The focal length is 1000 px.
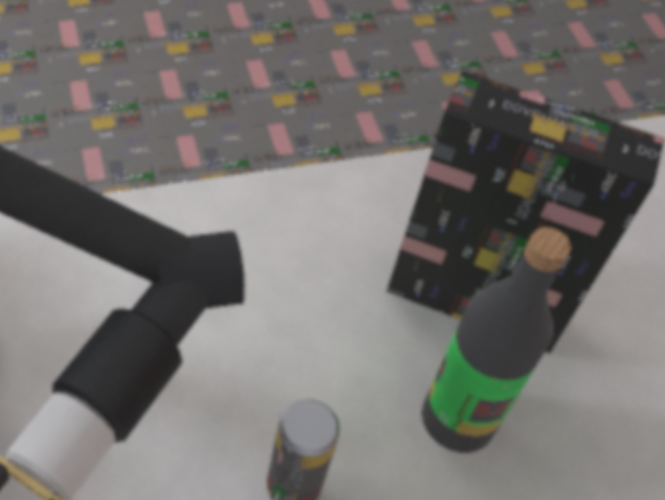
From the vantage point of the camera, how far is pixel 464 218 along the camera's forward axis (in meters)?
0.978

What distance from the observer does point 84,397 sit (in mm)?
704

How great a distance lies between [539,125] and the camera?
2.918 feet

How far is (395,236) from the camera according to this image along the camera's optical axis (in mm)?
1161

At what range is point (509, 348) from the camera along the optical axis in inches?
33.78

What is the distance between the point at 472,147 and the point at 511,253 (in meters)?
0.138

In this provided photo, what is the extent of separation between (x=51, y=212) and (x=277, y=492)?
0.357 metres

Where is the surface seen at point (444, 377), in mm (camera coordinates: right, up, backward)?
(103, -118, -948)

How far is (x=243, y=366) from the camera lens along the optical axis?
3.390ft

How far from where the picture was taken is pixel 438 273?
1056 mm

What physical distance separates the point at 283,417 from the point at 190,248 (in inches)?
6.97

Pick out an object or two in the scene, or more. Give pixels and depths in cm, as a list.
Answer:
- box (517, 190): 92.5 cm
- can (301, 454): 84.6 cm
- bottle (495, 350): 86.2 cm

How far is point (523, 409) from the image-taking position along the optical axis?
1052 millimetres

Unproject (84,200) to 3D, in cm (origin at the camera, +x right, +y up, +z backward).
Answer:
(-18.8, 3.8, -74.3)
